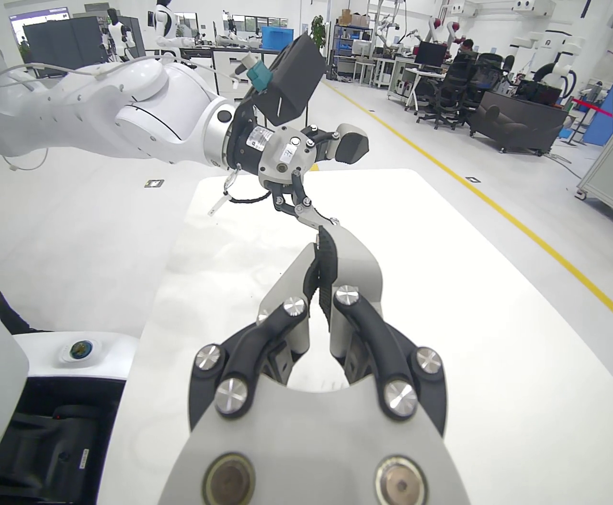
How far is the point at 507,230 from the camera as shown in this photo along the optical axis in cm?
165.9

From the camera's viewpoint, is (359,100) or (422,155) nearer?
(422,155)

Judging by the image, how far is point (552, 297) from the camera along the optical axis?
119.8cm

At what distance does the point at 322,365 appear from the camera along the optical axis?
0.26 meters

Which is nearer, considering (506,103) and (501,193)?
(501,193)

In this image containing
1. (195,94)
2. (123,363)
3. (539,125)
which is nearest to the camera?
(195,94)

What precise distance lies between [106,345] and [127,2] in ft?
20.05

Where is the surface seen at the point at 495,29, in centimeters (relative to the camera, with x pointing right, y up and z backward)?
(351.8, 396.6, -392.1)

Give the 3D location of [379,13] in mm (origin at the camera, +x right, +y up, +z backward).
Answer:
(1494, 4789, -4582)

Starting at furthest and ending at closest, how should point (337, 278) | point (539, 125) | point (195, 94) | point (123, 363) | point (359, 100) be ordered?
point (359, 100)
point (539, 125)
point (123, 363)
point (195, 94)
point (337, 278)

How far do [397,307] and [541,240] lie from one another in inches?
79.40

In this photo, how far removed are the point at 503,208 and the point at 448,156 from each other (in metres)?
1.14

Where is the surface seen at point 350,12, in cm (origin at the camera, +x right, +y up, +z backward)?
(88.7, 485.4, -465.3)

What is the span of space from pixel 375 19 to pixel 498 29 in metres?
2.35

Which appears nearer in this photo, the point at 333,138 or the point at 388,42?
the point at 333,138

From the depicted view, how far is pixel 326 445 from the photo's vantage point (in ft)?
0.16

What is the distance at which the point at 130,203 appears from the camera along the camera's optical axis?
1.76 m

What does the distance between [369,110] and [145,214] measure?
4078 millimetres

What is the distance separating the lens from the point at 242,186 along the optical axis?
578 millimetres

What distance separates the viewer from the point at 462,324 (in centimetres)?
30.7

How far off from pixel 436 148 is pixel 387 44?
10.390 feet

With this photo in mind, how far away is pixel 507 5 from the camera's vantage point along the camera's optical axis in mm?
3664

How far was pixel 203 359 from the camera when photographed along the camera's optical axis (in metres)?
0.07
